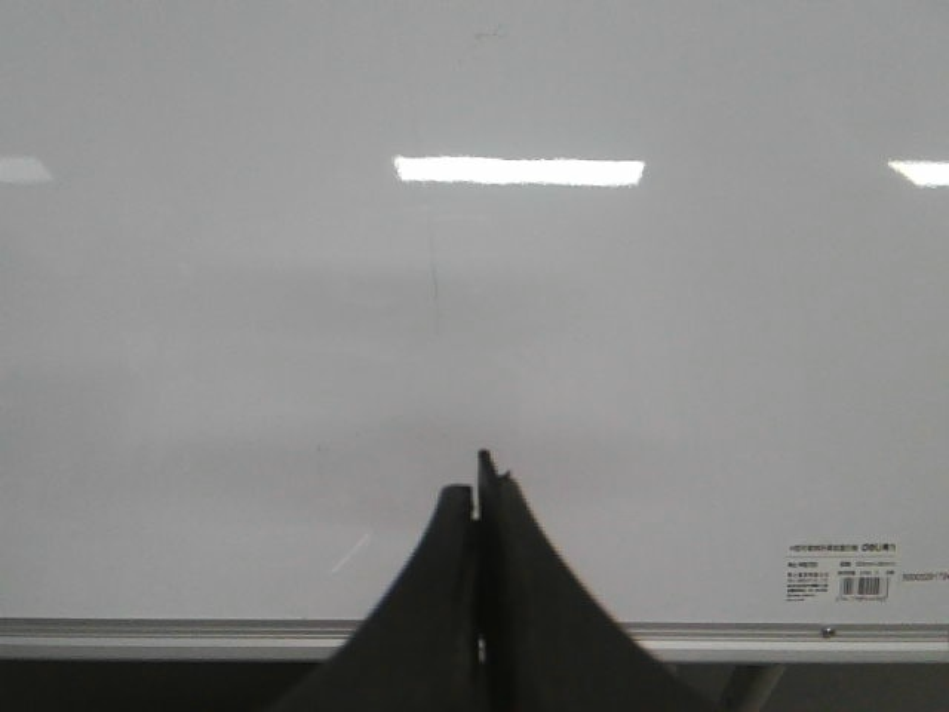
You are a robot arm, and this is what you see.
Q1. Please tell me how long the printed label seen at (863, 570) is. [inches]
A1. 2.0 in

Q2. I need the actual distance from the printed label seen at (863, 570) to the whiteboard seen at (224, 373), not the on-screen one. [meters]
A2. 0.298 m

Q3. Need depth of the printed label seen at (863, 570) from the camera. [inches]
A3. 13.2 in

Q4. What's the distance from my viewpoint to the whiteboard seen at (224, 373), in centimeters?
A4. 30.7 cm

